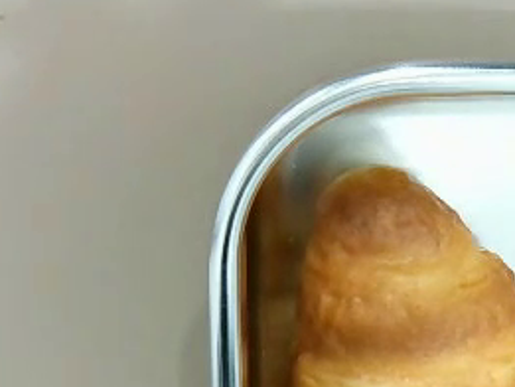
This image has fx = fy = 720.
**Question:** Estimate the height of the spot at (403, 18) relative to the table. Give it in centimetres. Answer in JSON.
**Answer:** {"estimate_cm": 0.0}

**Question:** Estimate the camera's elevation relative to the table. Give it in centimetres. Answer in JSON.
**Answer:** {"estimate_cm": 15.9}

